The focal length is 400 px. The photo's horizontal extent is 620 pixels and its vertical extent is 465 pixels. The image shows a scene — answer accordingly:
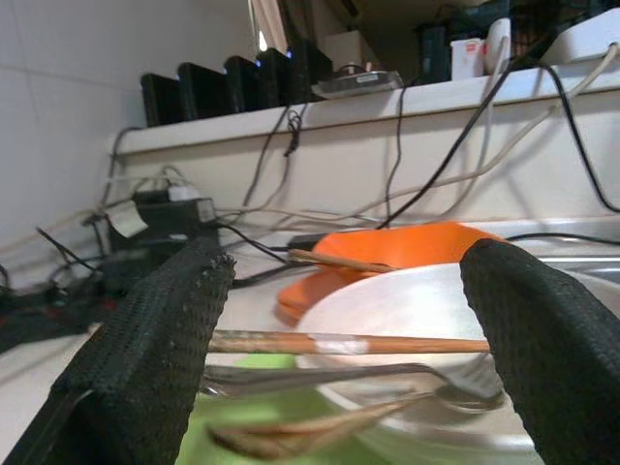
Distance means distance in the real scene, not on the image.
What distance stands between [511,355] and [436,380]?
0.337 ft

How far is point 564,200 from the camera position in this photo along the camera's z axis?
0.544 metres

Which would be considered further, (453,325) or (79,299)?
(79,299)

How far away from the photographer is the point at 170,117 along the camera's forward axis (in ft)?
2.568

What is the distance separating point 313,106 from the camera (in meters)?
0.605

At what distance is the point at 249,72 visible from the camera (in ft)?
2.368

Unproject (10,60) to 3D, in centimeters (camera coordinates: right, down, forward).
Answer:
(-46.4, -26.5, 59.8)

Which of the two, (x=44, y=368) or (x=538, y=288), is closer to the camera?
(x=538, y=288)

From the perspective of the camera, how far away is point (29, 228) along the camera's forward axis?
0.583 m

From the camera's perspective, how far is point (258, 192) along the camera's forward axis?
0.689 metres

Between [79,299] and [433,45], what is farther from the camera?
[433,45]

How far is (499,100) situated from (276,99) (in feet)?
1.184

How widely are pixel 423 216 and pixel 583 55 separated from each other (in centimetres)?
28.3

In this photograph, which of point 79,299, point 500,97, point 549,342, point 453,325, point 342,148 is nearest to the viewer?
point 549,342

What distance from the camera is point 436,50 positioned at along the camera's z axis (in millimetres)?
596

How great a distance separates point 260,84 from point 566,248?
21.92 inches

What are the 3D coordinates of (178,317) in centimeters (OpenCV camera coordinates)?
(-2.4, 1.5, 7.0)

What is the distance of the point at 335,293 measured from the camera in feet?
0.829

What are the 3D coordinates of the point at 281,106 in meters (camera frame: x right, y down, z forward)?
(-0.054, -0.225, 0.692)

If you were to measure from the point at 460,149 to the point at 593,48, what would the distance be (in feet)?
0.612

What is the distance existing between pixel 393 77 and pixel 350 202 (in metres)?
0.203

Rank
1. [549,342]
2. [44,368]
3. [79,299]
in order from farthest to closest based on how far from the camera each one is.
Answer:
1. [79,299]
2. [44,368]
3. [549,342]

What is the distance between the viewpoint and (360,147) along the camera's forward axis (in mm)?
618
